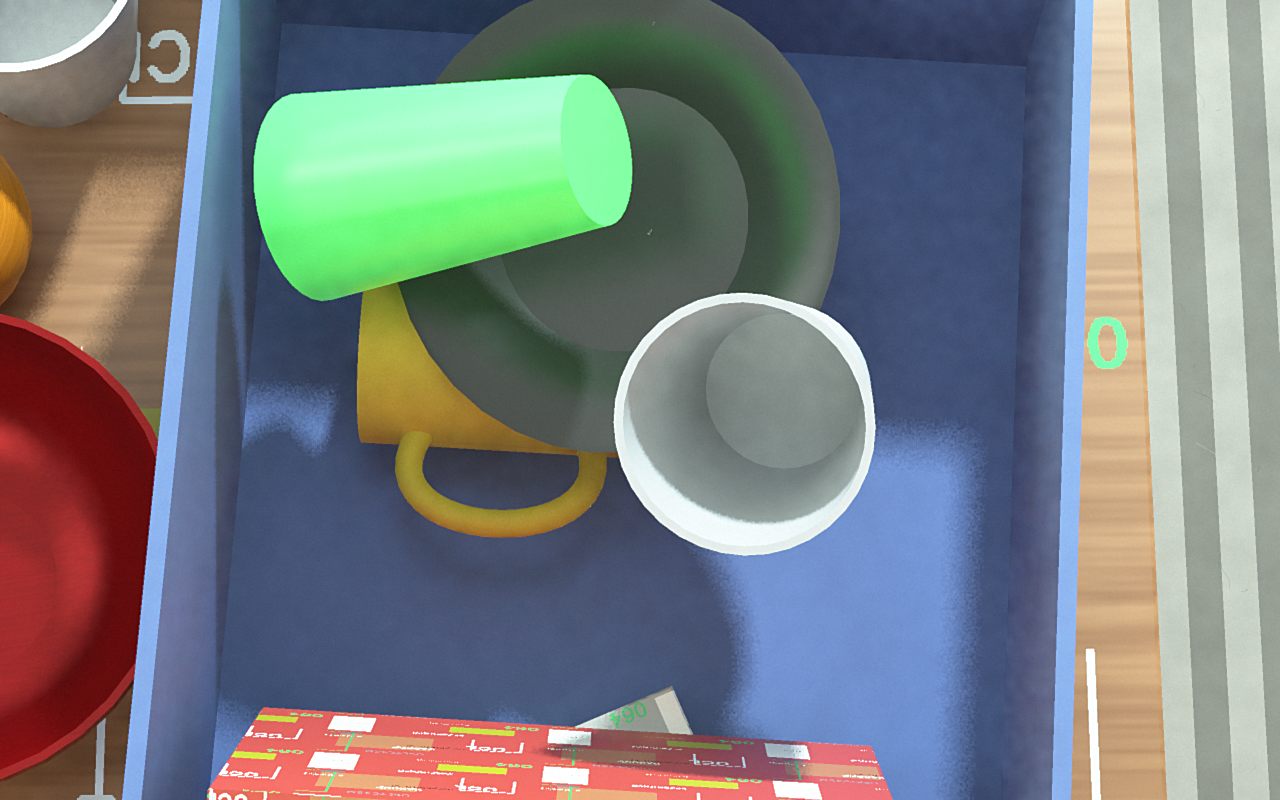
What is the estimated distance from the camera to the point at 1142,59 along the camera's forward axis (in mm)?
2246

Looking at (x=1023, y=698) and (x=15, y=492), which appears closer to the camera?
(x=1023, y=698)

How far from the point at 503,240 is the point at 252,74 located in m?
0.15

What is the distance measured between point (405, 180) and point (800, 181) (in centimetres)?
13.9

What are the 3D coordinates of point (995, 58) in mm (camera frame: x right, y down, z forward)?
(137, -131, 1367)

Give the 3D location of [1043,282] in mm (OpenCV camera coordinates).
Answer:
(142, -41, 1254)

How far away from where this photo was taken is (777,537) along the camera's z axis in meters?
1.15

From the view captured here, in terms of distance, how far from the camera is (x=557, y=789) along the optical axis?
1.15 meters

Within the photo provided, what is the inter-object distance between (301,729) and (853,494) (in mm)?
221

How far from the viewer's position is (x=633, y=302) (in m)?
1.25

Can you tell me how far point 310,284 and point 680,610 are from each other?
19.6 centimetres

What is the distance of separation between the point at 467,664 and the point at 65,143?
0.26 m

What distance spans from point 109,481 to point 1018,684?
34.0 cm

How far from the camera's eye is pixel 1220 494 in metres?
2.17

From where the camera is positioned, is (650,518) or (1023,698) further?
(650,518)

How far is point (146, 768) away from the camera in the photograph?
1.14 metres

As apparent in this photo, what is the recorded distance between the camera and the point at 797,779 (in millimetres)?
1192

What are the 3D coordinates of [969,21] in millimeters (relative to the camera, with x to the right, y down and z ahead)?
(123, -142, 1332)

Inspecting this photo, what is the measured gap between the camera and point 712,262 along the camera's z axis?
4.087ft

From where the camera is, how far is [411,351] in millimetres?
1268
